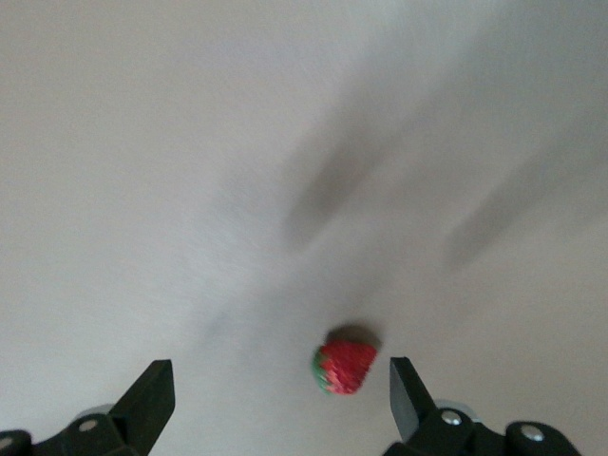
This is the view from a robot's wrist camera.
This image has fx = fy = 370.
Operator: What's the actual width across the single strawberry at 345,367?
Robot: 36 mm
